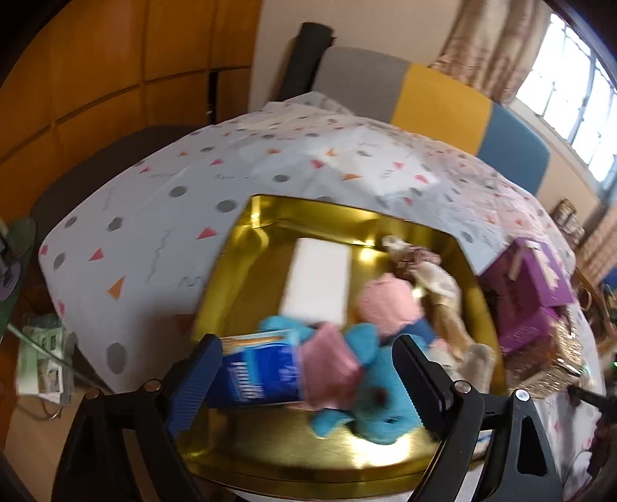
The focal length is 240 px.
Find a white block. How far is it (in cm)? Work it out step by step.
Location: (316, 282)
Edge pixels: (288, 275), (349, 287)
Apparent size = √((349 - 288)² + (287 - 275)²) = 62 px
True size ≈ 6.2 cm
Distance from the camera = focal length · true size / apparent size = 240 · 6.2 / 62 = 24.0 cm
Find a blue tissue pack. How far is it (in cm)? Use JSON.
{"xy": [258, 375], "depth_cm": 15.0}
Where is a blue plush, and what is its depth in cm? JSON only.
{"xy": [370, 409], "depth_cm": 13.1}
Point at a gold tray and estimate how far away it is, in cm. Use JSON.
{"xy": [247, 239], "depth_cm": 27.9}
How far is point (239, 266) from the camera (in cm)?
25.9
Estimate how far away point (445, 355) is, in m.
0.16
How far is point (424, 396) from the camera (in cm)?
7.2
